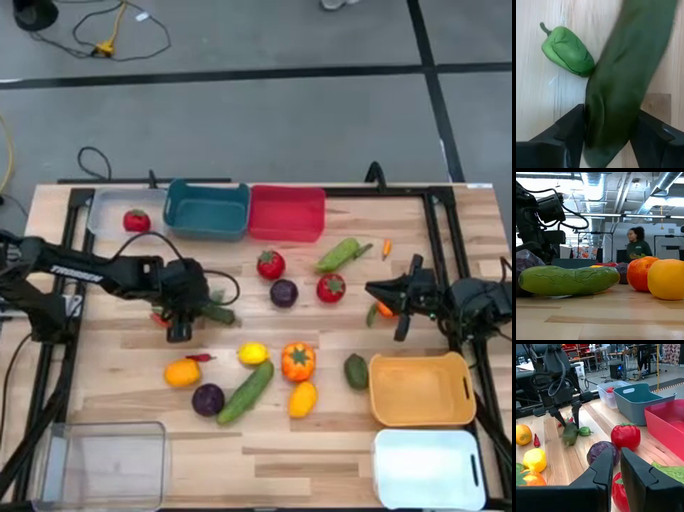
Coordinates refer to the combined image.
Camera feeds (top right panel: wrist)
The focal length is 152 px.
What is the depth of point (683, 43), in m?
0.11
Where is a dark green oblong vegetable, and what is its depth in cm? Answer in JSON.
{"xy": [627, 88], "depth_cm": 8.8}
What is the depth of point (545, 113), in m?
0.12
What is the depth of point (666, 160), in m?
0.06
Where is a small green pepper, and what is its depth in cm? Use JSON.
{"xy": [568, 50], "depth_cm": 9.8}
